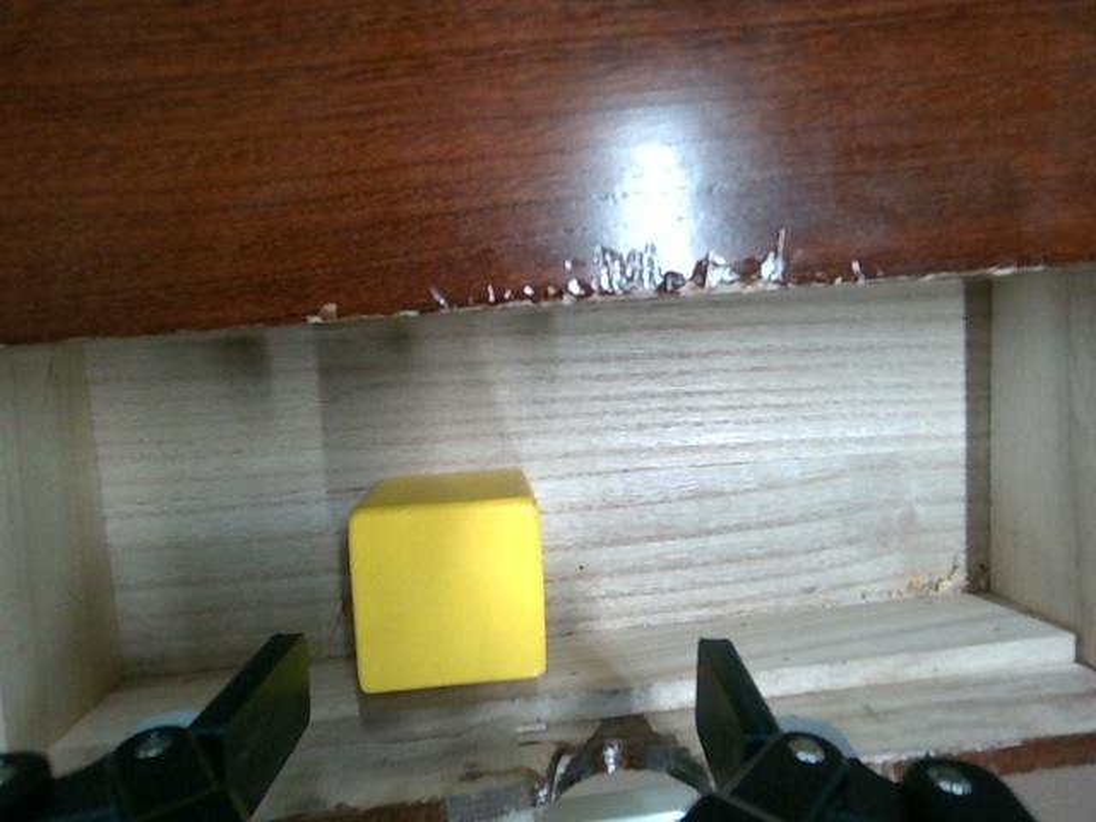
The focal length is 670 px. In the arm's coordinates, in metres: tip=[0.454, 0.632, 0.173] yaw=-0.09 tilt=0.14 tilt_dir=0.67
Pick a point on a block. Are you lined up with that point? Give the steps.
Block: at (451, 579)
Where the gripper would land: (507, 641)
Error right in the picture ≈ -0.015 m
Error up in the picture ≈ 0.017 m
Picture right, in the arm's axes = (cos(yaw), sin(yaw)) = (cos(-0.09), sin(-0.09)) = (0.996, -0.090)
Picture up, in the arm's axes = (-sin(yaw), cos(yaw)) = (0.090, 0.996)
Move = error right * picture right + error up * picture up = -0.015 * (0.996, -0.090) + 0.017 * (0.090, 0.996) = (-0.013, 0.018) m
Target = tip + move = (0.454, 0.632) + (-0.013, 0.018) = (0.441, 0.650) m
Distance to move = sqrt((-0.013)^2 + 0.018^2) = 0.022 m
Lined up (within 0.02 m)? 0.022 >= 0.02, so no
